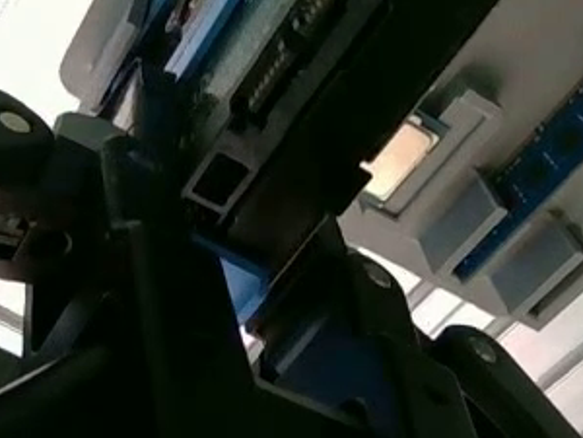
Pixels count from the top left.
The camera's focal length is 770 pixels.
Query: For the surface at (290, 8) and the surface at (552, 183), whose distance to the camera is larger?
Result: The surface at (552, 183).
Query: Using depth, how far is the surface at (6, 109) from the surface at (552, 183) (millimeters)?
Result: Roughly 206 mm.
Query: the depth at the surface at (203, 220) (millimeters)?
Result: Roughly 118 mm.
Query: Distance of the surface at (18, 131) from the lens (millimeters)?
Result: Roughly 106 mm.
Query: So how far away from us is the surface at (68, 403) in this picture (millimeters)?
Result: Roughly 78 mm.
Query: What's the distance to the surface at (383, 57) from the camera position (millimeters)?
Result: Roughly 107 mm.
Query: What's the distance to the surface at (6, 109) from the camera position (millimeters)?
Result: Roughly 109 mm.
